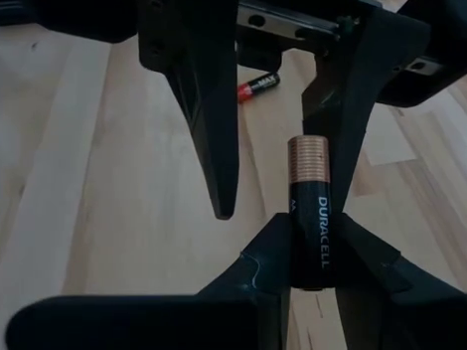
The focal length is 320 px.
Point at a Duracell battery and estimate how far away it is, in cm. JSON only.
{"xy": [310, 216], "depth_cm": 9.8}
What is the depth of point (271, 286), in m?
0.06
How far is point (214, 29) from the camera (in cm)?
9.6
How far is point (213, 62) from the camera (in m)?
0.10
